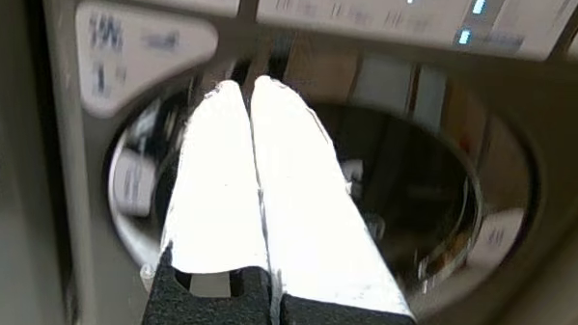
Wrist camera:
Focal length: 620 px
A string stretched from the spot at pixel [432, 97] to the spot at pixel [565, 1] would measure 0.15 m.
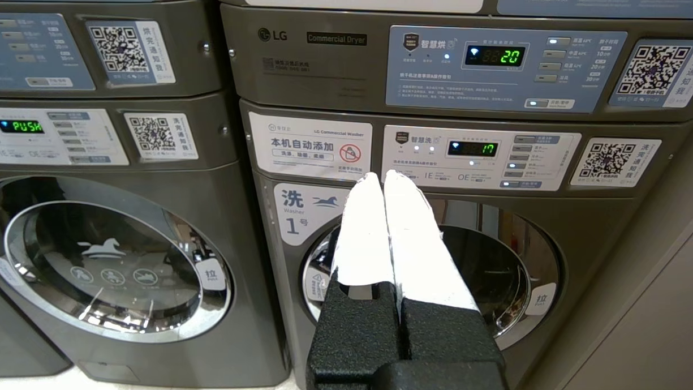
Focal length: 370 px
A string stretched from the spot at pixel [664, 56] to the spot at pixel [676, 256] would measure 0.43 m.
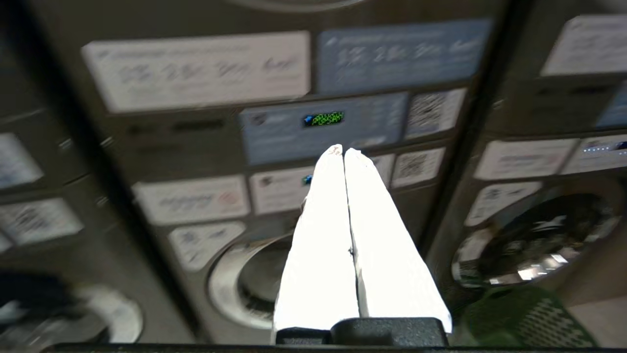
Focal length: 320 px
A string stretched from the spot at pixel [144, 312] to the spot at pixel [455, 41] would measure 0.94 m.
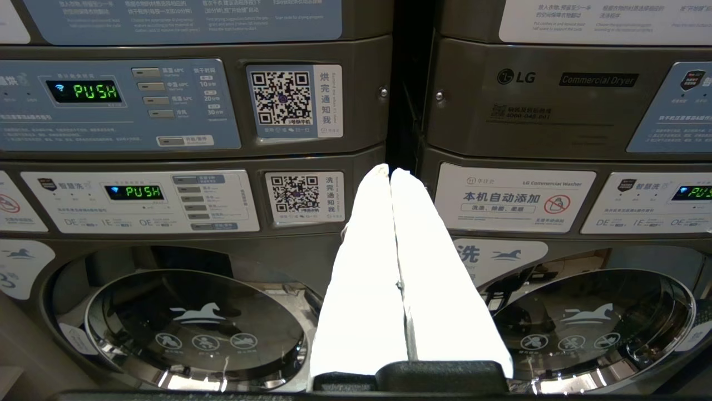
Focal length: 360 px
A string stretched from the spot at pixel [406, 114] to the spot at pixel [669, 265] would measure 0.49 m.
